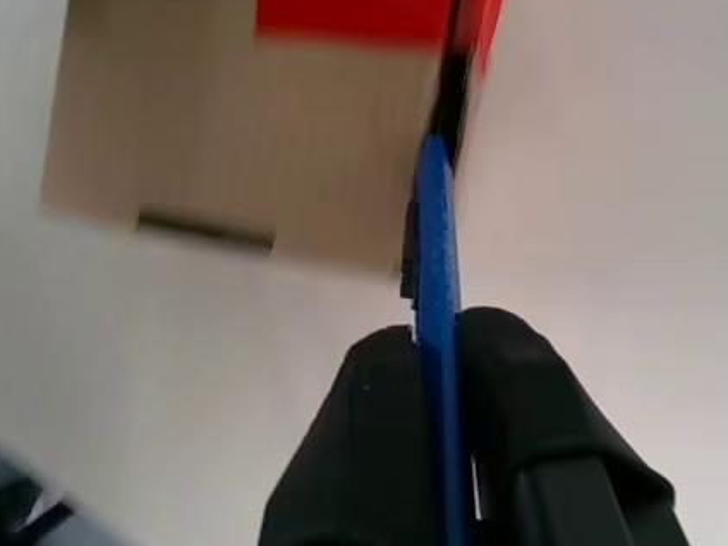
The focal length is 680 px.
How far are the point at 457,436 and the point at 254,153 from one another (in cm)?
8.0

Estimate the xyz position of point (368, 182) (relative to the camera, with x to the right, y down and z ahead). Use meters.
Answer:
(0.001, -0.017, 0.125)

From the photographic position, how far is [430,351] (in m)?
0.081

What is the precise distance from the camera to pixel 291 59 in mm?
131

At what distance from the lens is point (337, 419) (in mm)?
68

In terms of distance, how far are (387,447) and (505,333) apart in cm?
2.2

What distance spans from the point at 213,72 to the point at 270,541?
101 mm

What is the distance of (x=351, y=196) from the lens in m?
0.127

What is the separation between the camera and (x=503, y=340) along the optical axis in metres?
0.076

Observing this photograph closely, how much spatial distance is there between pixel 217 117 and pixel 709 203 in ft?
0.435

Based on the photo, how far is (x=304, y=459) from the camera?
66 mm

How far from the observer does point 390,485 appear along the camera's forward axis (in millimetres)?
60

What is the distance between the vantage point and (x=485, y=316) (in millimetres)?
82

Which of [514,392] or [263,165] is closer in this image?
[514,392]

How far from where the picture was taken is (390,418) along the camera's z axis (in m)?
0.067

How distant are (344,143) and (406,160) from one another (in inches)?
0.50

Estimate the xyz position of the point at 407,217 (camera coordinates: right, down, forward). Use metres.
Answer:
(0.008, -0.010, 0.121)

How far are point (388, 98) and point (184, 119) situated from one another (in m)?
0.043

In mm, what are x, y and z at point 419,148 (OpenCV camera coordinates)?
(10, -22, 120)
